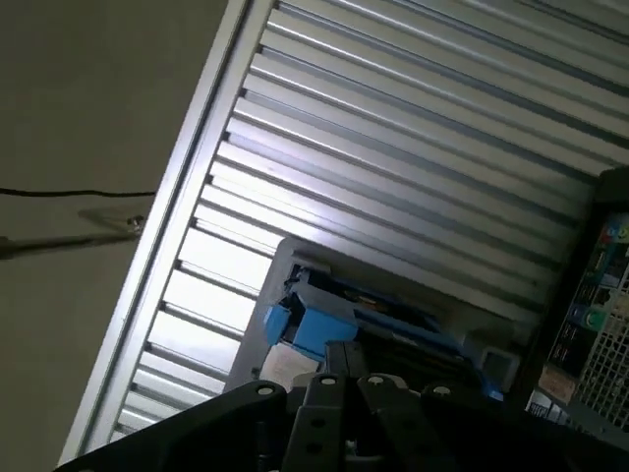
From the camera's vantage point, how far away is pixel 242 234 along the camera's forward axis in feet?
1.101

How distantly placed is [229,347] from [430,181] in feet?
0.741

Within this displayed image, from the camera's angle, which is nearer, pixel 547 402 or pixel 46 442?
pixel 547 402

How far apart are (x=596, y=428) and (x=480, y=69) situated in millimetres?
284

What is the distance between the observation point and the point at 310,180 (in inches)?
13.10

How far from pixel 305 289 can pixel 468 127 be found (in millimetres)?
217

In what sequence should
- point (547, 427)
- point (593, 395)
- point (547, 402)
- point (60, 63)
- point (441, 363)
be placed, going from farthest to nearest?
point (60, 63) > point (547, 402) > point (593, 395) > point (441, 363) > point (547, 427)

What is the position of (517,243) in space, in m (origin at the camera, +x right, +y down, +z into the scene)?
(0.173, 0.002, 0.330)

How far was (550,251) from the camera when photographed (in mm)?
330

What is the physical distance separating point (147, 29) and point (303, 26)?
39.92 inches

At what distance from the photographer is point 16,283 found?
1.154 metres

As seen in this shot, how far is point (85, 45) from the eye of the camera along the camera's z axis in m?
1.128

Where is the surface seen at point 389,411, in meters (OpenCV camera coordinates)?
(0.018, 0.042, 0.096)

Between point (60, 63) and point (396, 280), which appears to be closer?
point (396, 280)

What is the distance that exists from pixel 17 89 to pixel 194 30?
22.16 inches

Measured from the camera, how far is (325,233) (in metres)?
0.334

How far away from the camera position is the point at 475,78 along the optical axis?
1.074 feet

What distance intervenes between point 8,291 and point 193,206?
1.175 meters

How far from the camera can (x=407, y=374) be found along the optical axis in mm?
189

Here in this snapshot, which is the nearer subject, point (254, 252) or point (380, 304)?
point (380, 304)

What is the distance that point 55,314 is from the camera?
1.151 m

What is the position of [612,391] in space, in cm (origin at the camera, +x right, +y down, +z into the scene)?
(19.6, 10.0, 25.4)

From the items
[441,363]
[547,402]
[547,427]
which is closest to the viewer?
[547,427]
